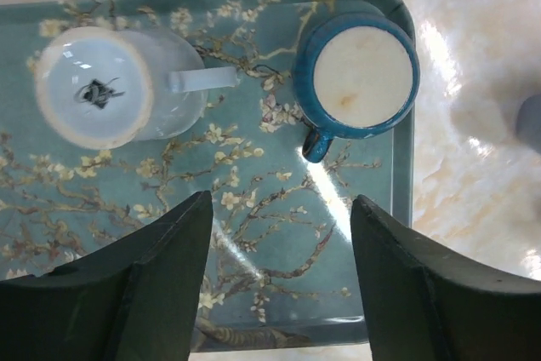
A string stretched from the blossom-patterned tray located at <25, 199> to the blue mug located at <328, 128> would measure 0.268 m.
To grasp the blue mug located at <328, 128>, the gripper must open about 0.080 m.
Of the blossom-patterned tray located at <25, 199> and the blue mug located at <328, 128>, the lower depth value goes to the blue mug.
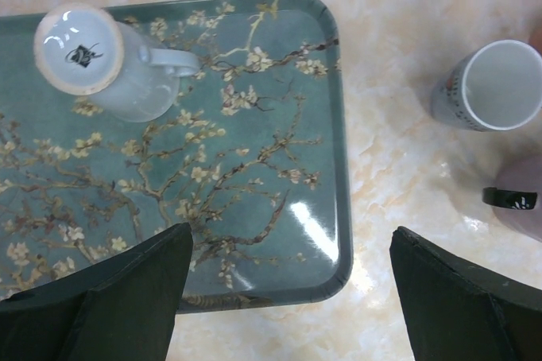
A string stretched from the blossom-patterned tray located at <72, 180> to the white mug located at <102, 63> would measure 0.157 m.
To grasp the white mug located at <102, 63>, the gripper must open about 0.065 m.
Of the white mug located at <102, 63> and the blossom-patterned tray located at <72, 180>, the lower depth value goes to the white mug.
